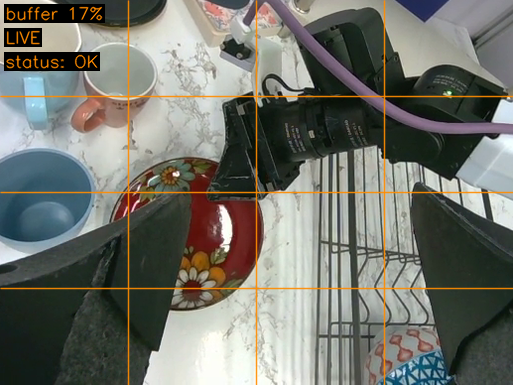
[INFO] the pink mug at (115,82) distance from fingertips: 14 inches.
